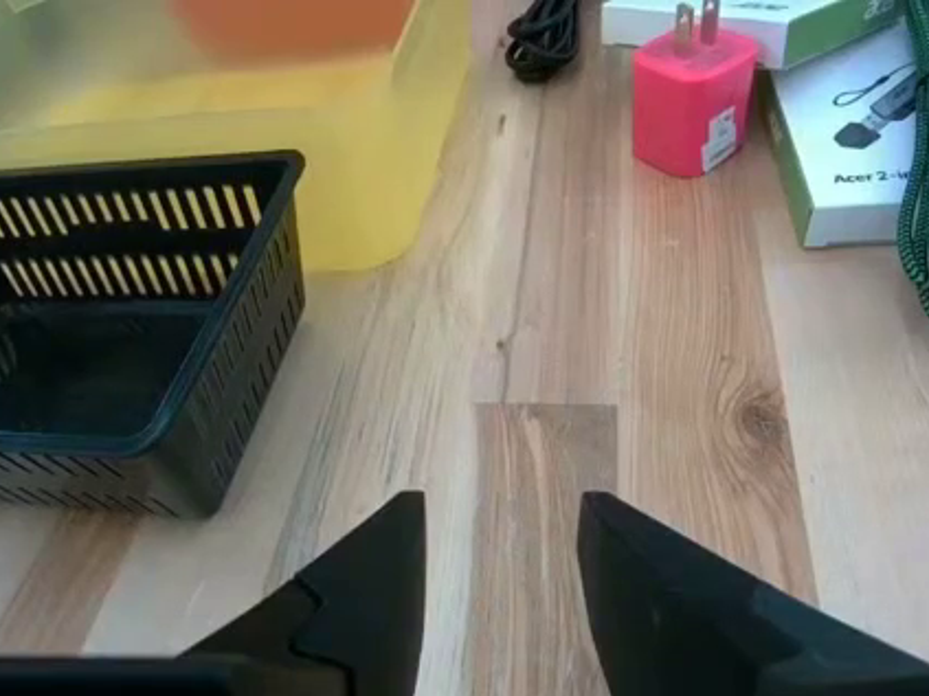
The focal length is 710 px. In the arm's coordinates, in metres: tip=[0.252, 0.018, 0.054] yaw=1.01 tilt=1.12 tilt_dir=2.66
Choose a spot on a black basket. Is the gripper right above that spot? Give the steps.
Black basket: at (20, 352)
Spot straight below the gripper: (533, 687)
Offset right in the image ≈ -0.174 m
Offset up in the image ≈ 0.128 m
Image right, in the arm's axes = (cos(yaw), sin(yaw)) = (cos(1.01), sin(1.01)) = (0.532, 0.847)
Image up, in the arm's axes = (-sin(yaw), cos(yaw)) = (-0.847, 0.532)
Move = offset right × image right + offset up × image up = -0.174 × (0.532, 0.847) + 0.128 × (-0.847, 0.532) = (-0.201, -0.079) m
Goal = tip + move = (0.252, 0.018) + (-0.201, -0.079) = (0.051, -0.061) m
Length of the move = √((-0.201)² + (-0.079)²) = 0.216 m
Lined up (within 0.02 m)? 0.216 ≥ 0.02, so no
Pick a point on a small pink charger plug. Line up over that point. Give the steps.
Small pink charger plug: at (692, 69)
Spot straight below the gripper: (533, 687)
Offset right in the image ≈ 0.071 m
Offset up in the image ≈ 0.180 m
Image right, in the arm's axes = (cos(yaw), sin(yaw)) = (cos(1.01), sin(1.01)) = (0.532, 0.847)
Image up, in the arm's axes = (-sin(yaw), cos(yaw)) = (-0.847, 0.532)
Move = offset right × image right + offset up × image up = 0.071 × (0.532, 0.847) + 0.180 × (-0.847, 0.532) = (-0.115, 0.156) m
Goal = tip + move = (0.252, 0.018) + (-0.115, 0.156) = (0.137, 0.174) m
Length of the move = √((-0.115)² + 0.156²) = 0.194 m
Lined up before moving (within 0.02 m)? 0.194 ≥ 0.02, so no
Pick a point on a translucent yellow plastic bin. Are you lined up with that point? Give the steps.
Translucent yellow plastic bin: at (69, 80)
Spot straight below the gripper: (533, 687)
Offset right in the image ≈ -0.228 m
Offset up in the image ≈ 0.341 m
Image right, in the arm's axes = (cos(yaw), sin(yaw)) = (cos(1.01), sin(1.01)) = (0.532, 0.847)
Image up, in the arm's axes = (-sin(yaw), cos(yaw)) = (-0.847, 0.532)
Move = offset right × image right + offset up × image up = -0.228 × (0.532, 0.847) + 0.341 × (-0.847, 0.532) = (-0.410, -0.012) m
Goal = tip + move = (0.252, 0.018) + (-0.410, -0.012) = (-0.158, 0.006) m
Length of the move = √((-0.410)² + (-0.012)²) = 0.410 m
Lined up (within 0.02 m)? 0.410 ≥ 0.02, so no
